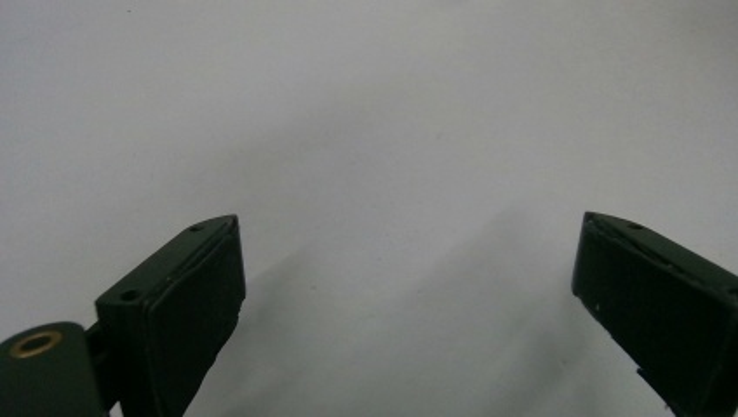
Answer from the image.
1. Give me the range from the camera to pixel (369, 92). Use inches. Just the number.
5.9
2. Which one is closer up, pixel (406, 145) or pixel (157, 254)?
pixel (157, 254)
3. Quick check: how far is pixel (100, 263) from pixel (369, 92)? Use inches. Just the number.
4.3
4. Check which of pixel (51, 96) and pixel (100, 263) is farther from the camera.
pixel (51, 96)
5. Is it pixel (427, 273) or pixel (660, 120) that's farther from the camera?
pixel (660, 120)
